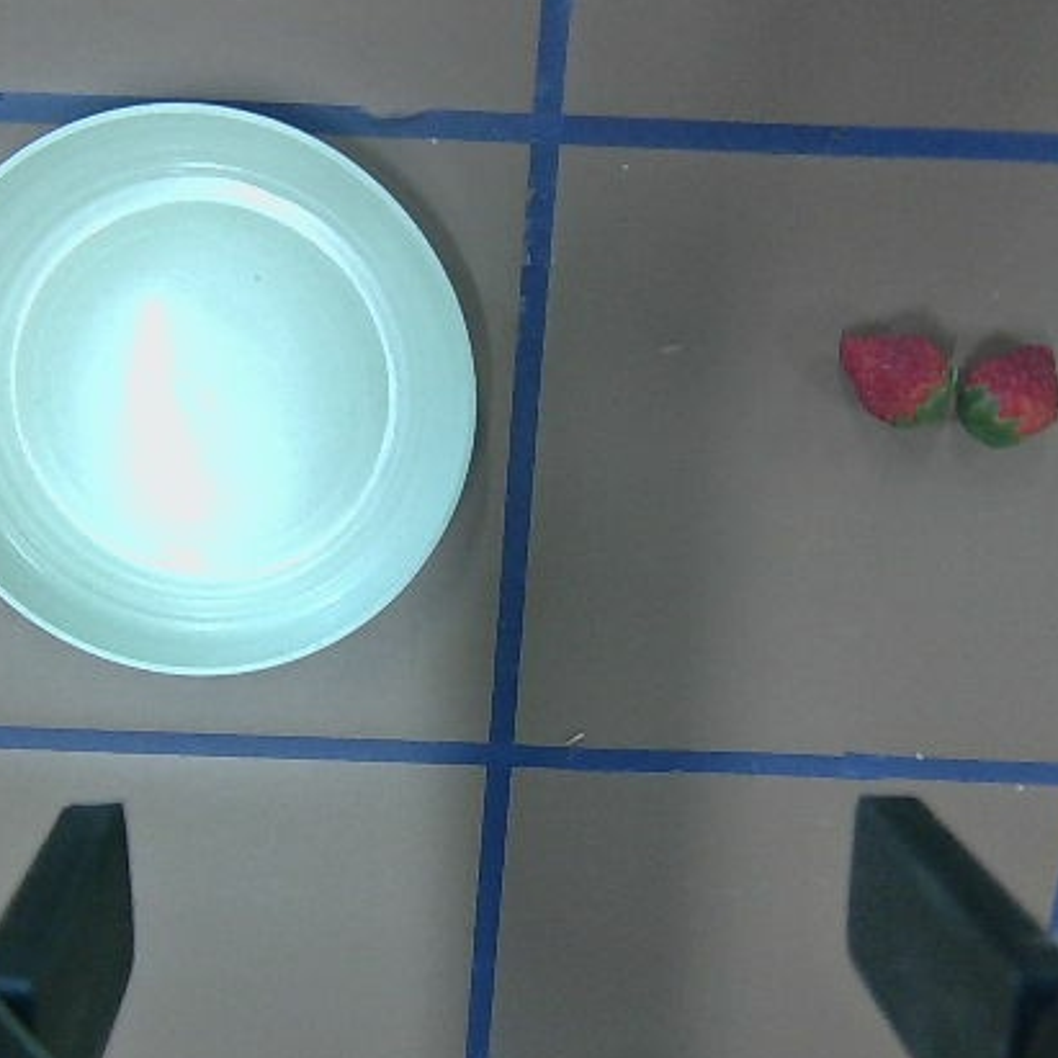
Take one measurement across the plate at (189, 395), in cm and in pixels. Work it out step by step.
Real size ≈ 19.8 cm
Edge pixels: (189, 104), (189, 673)
Size in the image = 673 - 104 = 569 px
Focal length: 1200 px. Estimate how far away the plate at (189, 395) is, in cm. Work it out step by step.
Depth = focal length · real size / size in the image = 1200 · 19.8 / 569 = 41.8 cm
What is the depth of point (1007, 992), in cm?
10.7
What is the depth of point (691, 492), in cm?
44.9
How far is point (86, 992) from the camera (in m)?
0.125
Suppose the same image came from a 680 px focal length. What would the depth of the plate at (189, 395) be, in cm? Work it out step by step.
Depth = focal length · real size / size in the image = 680 · 19.8 / 569 = 23.7 cm
